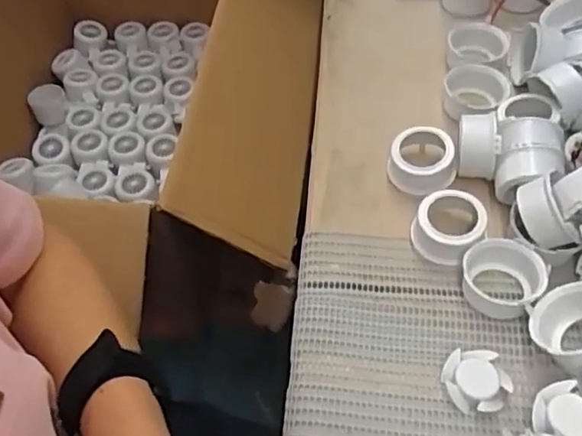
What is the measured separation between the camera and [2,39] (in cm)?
103.3

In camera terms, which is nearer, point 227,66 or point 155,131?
point 155,131

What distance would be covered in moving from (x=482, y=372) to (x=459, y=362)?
0.59 inches

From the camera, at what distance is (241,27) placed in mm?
1028

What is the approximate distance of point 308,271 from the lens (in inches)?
17.10

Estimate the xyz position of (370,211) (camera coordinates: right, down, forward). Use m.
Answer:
(0.062, -0.005, 0.468)

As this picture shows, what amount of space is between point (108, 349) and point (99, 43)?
0.844m

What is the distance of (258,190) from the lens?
1230 millimetres

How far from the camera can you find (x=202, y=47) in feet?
3.487

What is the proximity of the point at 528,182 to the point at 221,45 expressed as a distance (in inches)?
29.54

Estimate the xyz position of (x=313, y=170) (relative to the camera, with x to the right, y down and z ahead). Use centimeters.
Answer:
(1.9, -3.9, 49.9)

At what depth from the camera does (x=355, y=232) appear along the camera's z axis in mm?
454

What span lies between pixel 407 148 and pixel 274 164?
0.715m

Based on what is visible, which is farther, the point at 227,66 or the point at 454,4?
the point at 227,66

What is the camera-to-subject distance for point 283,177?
1.212 m

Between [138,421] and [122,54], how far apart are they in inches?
32.87

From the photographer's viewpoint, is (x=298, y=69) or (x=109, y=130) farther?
(x=298, y=69)

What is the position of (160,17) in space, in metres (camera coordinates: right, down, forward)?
(-0.233, -0.359, 1.061)

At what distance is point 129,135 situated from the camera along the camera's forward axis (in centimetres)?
90.4

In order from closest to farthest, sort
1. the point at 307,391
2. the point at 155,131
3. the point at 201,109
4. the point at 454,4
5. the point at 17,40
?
the point at 307,391 → the point at 454,4 → the point at 155,131 → the point at 17,40 → the point at 201,109

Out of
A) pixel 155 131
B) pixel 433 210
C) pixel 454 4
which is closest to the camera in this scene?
pixel 433 210

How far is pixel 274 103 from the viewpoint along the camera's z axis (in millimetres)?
1125

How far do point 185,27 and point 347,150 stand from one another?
2.125ft
